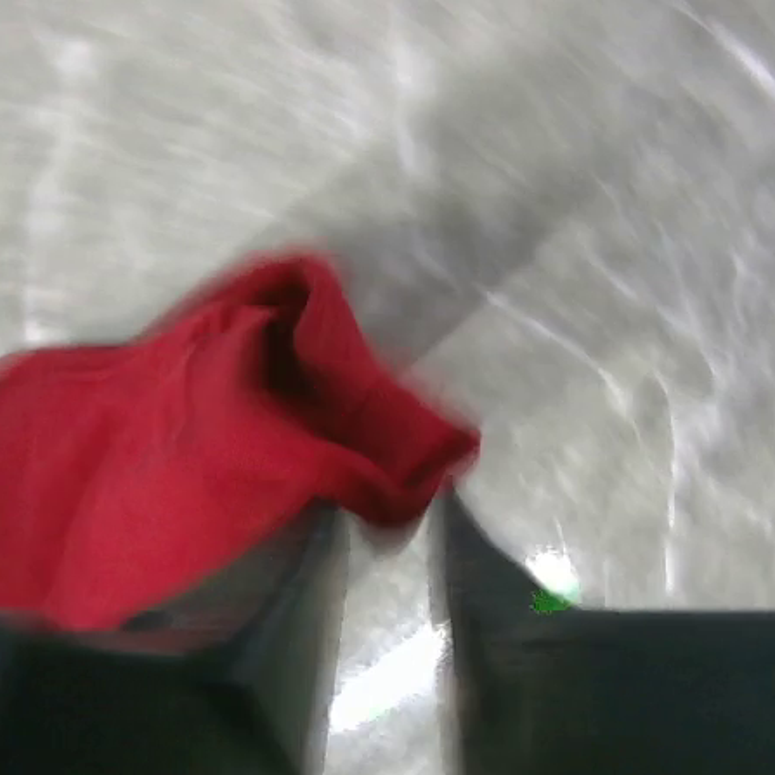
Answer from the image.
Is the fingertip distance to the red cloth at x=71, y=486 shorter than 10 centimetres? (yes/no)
No
